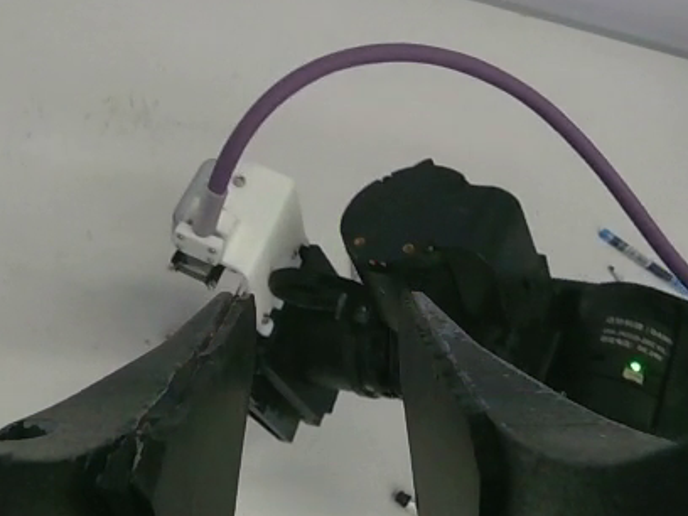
> Of pixel 63,228 and pixel 454,247, is the latter farther from the camera?
A) No
B) Yes
A) No
> Could you estimate how far pixel 486,12 is from the camera?
A) 201 millimetres
B) 389 millimetres
C) 753 millimetres
C) 753 millimetres
> Judge whether pixel 660,149 lies more than 1400 millimetres away from the camera.
A) No
B) Yes
A) No
> How far is pixel 154,334 from pixel 454,247?
A) 167 millimetres
B) 289 millimetres
B) 289 millimetres
> Under 200 millimetres from the camera, pixel 294,301?
A) No
B) Yes
A) No
> Between pixel 215,233 and pixel 154,334, how much farther out is the latter?
A) 263 millimetres
B) 180 millimetres
B) 180 millimetres
> Please give distance of pixel 294,301 from pixel 215,233.
A) 40 millimetres
B) 63 millimetres
B) 63 millimetres
> What is the Euclidean distance between pixel 660,149 and pixel 63,228?
A) 1390 millimetres
B) 2967 millimetres
C) 6330 millimetres
D) 651 millimetres
D) 651 millimetres
